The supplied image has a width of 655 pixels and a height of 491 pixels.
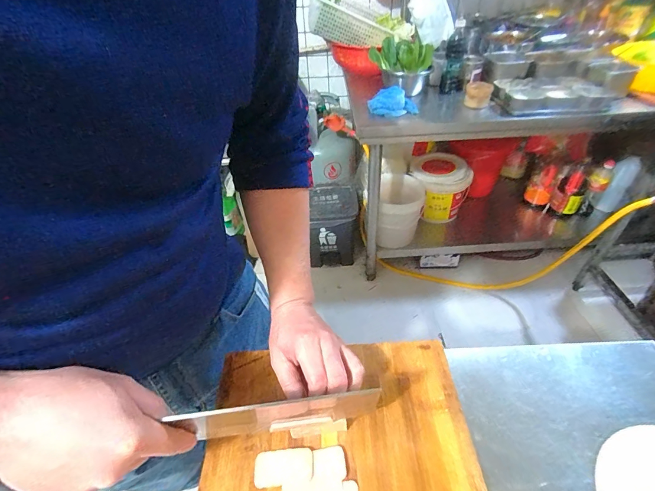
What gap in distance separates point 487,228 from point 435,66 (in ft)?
3.53

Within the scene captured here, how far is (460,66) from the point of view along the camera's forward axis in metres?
1.23

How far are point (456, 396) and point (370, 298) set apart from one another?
1304mm

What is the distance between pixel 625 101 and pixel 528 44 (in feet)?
1.34

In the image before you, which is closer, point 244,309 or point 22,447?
point 22,447

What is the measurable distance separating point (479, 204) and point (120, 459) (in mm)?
2124

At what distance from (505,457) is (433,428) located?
0.281 ft

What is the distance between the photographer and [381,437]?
40.5 cm

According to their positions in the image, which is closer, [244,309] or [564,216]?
[244,309]

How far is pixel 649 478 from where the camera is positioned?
1.093ft

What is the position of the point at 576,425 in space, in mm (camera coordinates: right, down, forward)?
(300, 216, 417)

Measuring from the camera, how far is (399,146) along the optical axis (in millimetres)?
1629

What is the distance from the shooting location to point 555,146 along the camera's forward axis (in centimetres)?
159.5

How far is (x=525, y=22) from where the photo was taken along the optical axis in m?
1.42

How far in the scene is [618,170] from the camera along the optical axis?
5.092ft

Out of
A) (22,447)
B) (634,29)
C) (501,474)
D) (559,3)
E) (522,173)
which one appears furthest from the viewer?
(522,173)

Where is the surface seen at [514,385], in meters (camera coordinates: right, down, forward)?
(0.249, 0.186, 0.463)

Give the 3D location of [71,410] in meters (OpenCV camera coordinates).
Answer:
(-0.185, 0.119, 0.256)

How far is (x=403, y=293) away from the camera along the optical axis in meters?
1.70

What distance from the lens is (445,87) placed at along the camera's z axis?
128.0 cm

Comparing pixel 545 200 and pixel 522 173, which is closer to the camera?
pixel 545 200

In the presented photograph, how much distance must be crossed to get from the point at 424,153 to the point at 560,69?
606 mm

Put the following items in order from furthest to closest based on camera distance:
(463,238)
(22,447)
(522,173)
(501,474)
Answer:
(463,238), (522,173), (501,474), (22,447)
